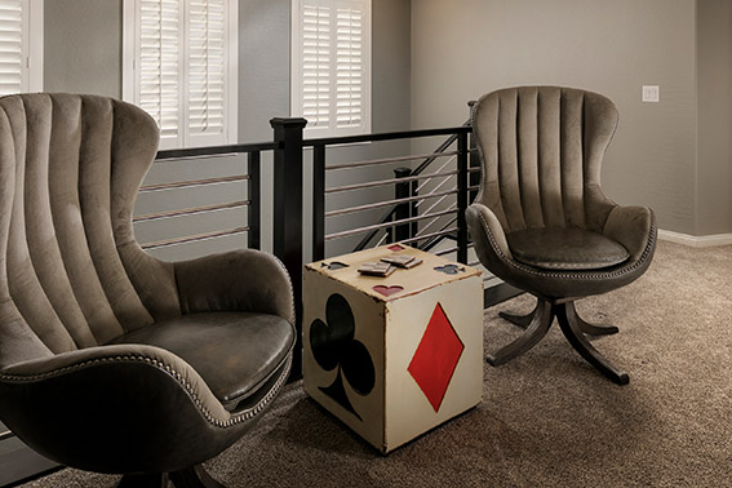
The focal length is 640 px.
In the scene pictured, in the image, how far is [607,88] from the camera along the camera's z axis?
517 cm

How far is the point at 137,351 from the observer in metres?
1.24

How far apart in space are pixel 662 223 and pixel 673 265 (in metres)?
0.81

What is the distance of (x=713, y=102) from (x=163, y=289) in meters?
4.38

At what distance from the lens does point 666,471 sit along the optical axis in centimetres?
196

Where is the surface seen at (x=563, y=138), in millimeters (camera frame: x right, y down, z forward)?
(972, -520, 3117)

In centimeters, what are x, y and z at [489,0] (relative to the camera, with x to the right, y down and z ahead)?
(119, -235, 602)

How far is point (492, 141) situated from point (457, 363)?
4.07 ft

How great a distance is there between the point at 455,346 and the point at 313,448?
570 mm

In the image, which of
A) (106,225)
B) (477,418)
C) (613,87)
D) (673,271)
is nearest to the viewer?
(106,225)

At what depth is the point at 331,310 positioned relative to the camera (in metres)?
2.20

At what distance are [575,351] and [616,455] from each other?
0.85 m

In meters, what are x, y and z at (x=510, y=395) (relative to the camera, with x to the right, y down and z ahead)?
(0.54, 0.56, 2.45)

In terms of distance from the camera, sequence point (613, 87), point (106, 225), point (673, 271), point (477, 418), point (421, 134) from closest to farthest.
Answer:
point (106, 225), point (477, 418), point (421, 134), point (673, 271), point (613, 87)

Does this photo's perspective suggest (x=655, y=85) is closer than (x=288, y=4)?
Yes

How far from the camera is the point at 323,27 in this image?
20.4 ft

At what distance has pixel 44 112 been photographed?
1.64 meters

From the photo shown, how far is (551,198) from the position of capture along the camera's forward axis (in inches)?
121

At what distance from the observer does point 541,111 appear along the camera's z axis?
312cm

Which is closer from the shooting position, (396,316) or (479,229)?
(396,316)

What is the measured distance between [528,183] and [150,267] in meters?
1.89

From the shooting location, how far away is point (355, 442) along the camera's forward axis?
2133mm

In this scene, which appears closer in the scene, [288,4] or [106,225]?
[106,225]
